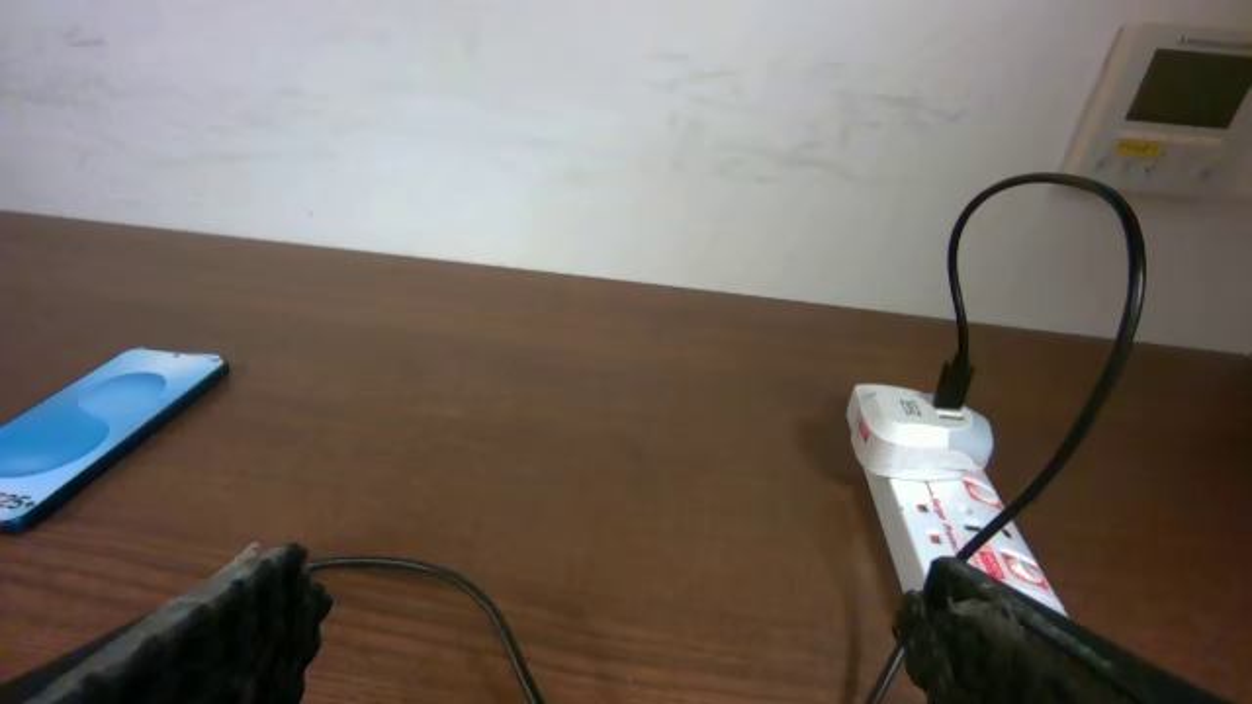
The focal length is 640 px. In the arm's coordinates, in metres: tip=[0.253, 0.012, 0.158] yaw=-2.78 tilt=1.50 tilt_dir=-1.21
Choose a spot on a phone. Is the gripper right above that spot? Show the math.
Phone: at (71, 437)
Where the gripper would land: below the picture
Offset right in the picture ≈ -0.298 m
Offset up in the picture ≈ 0.214 m
Picture right, in the arm's axes = (cos(yaw), sin(yaw)) = (cos(-2.78), sin(-2.78)) = (-0.935, -0.354)
Picture up, in the arm's axes = (-sin(yaw), cos(yaw)) = (0.354, -0.935)
Move = offset right · picture right + offset up · picture up = -0.298 · (-0.935, -0.354) + 0.214 · (0.354, -0.935) = (0.354, -0.095) m
Target = tip + move = (0.253, 0.012) + (0.354, -0.095) = (0.607, -0.083) m
Distance to move = √(0.354² + (-0.095)²) = 0.367 m
Lined up (within 0.02 m)? 0.367 ≥ 0.02, so no
